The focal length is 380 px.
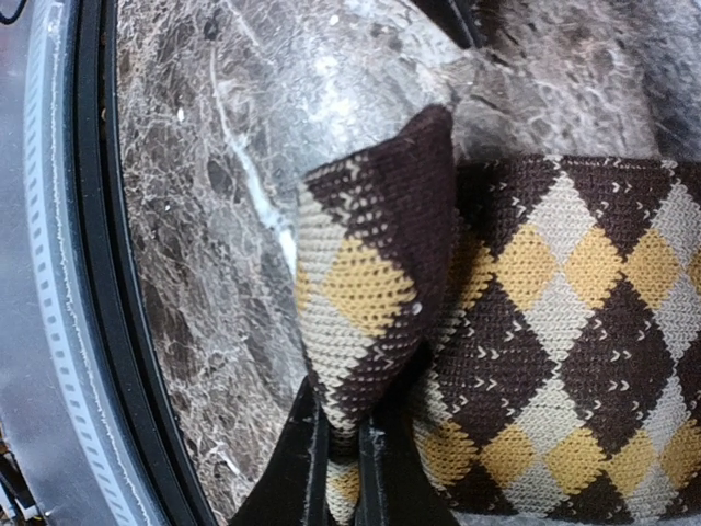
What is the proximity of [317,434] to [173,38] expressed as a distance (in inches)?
5.69

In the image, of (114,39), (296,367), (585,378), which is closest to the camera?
(585,378)

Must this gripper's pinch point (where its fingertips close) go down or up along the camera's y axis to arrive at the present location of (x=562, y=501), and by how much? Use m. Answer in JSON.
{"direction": "down", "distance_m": 0.021}

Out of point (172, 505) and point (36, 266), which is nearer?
point (172, 505)

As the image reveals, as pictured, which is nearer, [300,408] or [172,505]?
[300,408]

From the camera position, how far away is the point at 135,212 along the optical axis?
0.444 ft

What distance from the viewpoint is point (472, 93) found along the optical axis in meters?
0.078

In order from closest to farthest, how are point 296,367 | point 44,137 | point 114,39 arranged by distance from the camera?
point 296,367
point 114,39
point 44,137

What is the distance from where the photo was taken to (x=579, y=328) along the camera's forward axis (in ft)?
0.202

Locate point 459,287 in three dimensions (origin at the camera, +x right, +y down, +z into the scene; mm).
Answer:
(24, 5, 73)

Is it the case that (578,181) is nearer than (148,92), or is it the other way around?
(578,181)

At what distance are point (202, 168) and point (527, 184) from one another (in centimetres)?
9.8

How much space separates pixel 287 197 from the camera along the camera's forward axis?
0.103 metres

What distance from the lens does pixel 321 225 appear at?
0.199 ft

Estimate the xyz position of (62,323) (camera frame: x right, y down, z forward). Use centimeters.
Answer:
(-16.0, 3.4, 17.5)

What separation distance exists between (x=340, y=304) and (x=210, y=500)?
0.456ft

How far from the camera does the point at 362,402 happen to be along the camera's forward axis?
0.213 ft

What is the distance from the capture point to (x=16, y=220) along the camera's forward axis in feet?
0.663

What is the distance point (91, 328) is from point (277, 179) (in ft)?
0.446

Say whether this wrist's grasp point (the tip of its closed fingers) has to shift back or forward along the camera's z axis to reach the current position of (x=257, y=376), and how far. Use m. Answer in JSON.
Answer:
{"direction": "forward", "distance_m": 0.035}

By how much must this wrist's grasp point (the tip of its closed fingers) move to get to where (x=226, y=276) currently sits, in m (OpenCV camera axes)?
(-0.037, -0.026, 0.036)

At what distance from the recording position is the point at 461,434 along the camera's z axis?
2.81 inches

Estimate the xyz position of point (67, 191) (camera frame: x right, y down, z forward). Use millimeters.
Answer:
(-144, -39, 161)

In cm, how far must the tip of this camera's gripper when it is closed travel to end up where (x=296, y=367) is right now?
3.1

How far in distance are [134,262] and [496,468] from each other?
145 mm

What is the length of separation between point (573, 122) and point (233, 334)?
11.4 cm

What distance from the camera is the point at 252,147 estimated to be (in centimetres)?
10.7
